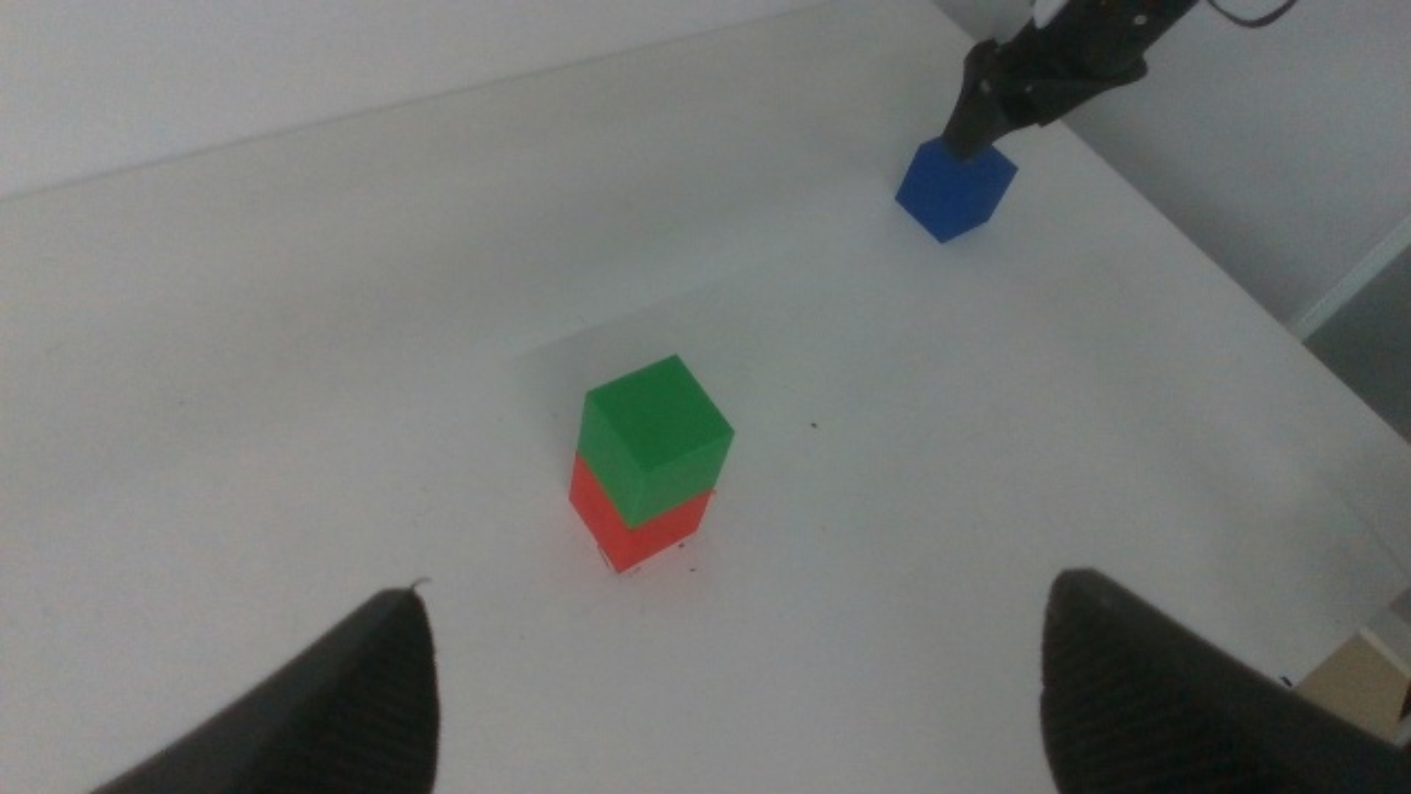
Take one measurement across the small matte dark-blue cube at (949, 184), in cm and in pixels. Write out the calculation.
Actual span ≈ 6.4 cm
Endpoints: (913, 163), (993, 209)
Span in pixels = √((993 - 913)² + (209 - 163)²) = 92 px
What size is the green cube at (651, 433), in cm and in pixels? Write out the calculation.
Actual span ≈ 6.6 cm
Endpoints: (624, 378), (684, 499)
Span in pixels = √((684 - 624)² + (499 - 378)²) = 135 px
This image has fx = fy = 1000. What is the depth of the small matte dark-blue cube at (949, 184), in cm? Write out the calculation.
Distance = focal length × actual span / span in pixels = 1000 × 6.4 / 92 = 69.6 cm
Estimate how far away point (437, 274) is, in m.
0.626
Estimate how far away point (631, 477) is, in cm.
44.7
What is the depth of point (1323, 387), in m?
0.704
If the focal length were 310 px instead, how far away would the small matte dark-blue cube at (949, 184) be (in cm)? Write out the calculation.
Distance = focal length × actual span / span in pixels = 310 × 6.4 / 92 = 21.6 cm
